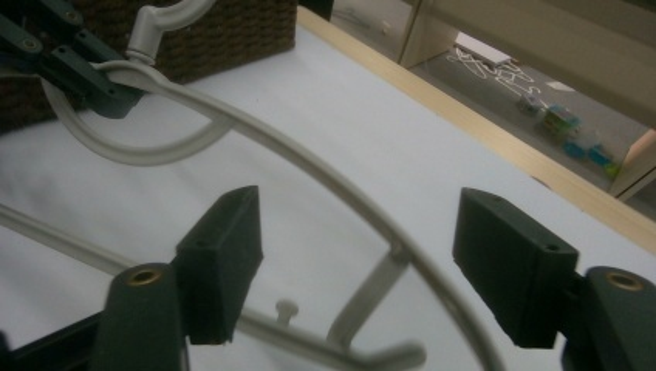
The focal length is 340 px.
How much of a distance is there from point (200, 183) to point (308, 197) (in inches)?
3.88

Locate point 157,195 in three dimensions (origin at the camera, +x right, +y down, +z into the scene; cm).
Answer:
(-14.5, 0.8, 28.6)

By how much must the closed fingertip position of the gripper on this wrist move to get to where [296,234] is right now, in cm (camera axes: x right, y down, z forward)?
(-3.5, 3.2, 17.1)

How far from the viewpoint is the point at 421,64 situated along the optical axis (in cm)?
186.0

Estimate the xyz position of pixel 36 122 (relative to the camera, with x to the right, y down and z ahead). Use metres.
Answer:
(-0.272, -0.060, 0.312)

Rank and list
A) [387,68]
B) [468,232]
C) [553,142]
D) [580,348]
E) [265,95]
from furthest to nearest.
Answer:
1. [553,142]
2. [387,68]
3. [265,95]
4. [468,232]
5. [580,348]

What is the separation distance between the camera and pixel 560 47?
3.982 ft

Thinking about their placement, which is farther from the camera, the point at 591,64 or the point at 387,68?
the point at 591,64

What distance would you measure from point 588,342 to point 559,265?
15 mm

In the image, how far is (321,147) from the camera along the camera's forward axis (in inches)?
14.17

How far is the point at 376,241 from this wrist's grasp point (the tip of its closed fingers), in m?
0.187

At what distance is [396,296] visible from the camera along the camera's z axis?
0.261 m

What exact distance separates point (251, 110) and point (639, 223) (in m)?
0.464

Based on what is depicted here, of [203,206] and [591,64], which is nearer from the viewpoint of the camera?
[203,206]

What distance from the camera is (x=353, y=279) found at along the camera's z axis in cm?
26.5

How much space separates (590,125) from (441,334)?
1883mm

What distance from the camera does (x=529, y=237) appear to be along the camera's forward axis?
73 mm

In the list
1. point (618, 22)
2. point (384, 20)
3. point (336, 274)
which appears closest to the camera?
point (336, 274)

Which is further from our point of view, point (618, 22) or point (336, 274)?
point (618, 22)

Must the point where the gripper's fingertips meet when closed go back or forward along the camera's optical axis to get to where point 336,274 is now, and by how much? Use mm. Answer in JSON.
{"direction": "forward", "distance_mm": 153}

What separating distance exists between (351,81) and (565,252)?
1.372 feet

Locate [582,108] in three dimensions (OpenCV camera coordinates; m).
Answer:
(1.326, -0.404, 1.728)

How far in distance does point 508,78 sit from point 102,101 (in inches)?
84.49

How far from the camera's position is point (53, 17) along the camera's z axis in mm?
176

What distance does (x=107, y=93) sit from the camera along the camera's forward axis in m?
0.174

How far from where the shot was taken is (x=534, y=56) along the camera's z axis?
129.0 centimetres

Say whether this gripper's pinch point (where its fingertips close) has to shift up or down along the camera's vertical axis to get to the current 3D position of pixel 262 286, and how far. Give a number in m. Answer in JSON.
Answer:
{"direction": "down", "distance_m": 0.066}
